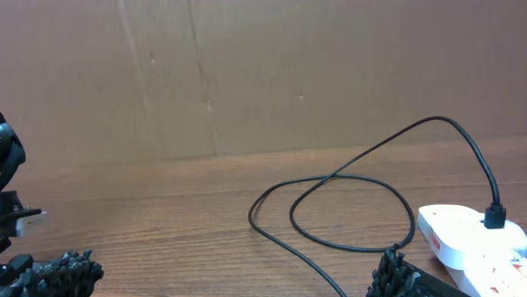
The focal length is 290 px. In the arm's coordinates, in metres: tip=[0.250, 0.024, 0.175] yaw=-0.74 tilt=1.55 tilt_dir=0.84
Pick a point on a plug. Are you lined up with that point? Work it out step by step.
Plug: at (495, 212)
Where the gripper would land if it went straight down: below the image
Error right in the image ≈ 0.226 m
Error up in the image ≈ 0.155 m
Image right, in the arm's axes = (cos(yaw), sin(yaw)) = (cos(-0.74), sin(-0.74)) = (0.738, -0.674)
Image up, in the arm's axes = (-sin(yaw), cos(yaw)) = (0.674, 0.738)
Move = error right × image right + error up × image up = 0.226 × (0.738, -0.674) + 0.155 × (0.674, 0.738) = (0.271, -0.038) m
New position = tip + move = (0.250, 0.024) + (0.271, -0.038) = (0.521, -0.014) m
Length of the move = √(0.271² + (-0.038)²) = 0.274 m
Lined up (within 0.02 m)? 0.274 ≥ 0.02, so no
